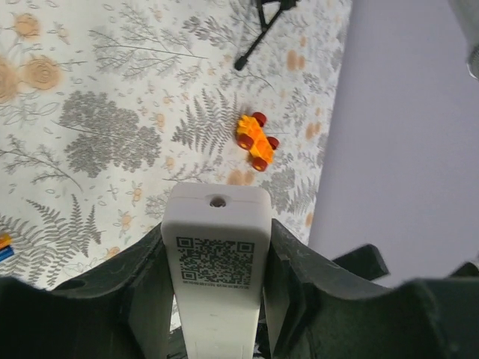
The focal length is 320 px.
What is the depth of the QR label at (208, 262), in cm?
11.4
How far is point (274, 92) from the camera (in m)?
0.588
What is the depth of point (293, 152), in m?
0.696
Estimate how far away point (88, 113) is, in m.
0.329
